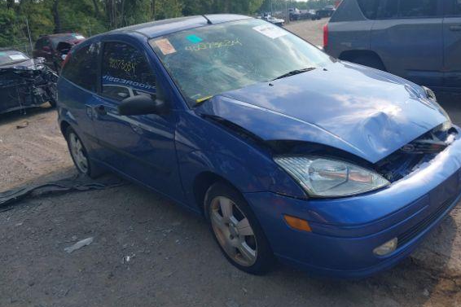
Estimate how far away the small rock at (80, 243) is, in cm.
363.1
